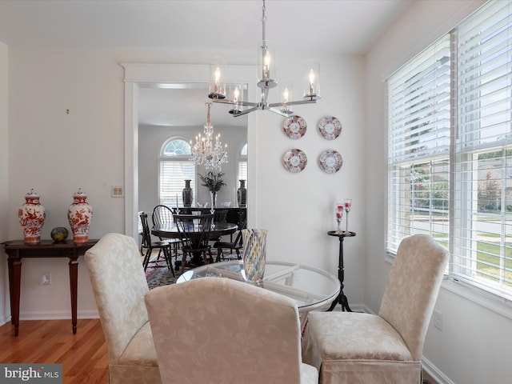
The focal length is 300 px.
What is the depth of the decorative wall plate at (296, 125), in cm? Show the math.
Edge pixels: (282, 127), (307, 127)
True size ~ 25.1 cm
Size in the image = 307 - 282 = 25 px
Distance from the camera = focal length * true size / size in the image = 300 * 25.1 / 25 = 301.2 cm
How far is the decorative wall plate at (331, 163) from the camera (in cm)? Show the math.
Edge pixels: (317, 161), (343, 161)
True size ~ 26.0 cm
Size in the image = 343 - 317 = 26 px
Distance from the camera = focal length * true size / size in the image = 300 * 26.0 / 26 = 300.0 cm
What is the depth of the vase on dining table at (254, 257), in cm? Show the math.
Edge pixels: (254, 228), (254, 284)
True size ~ 33.7 cm
Size in the image = 284 - 228 = 56 px
Distance from the camera = focal length * true size / size in the image = 300 * 33.7 / 56 = 180.5 cm
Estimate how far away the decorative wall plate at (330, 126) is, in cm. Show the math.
Edge pixels: (330, 115), (330, 140)
True size ~ 25.4 cm
Size in the image = 140 - 115 = 25 px
Distance from the camera = focal length * true size / size in the image = 300 * 25.4 / 25 = 304.8 cm
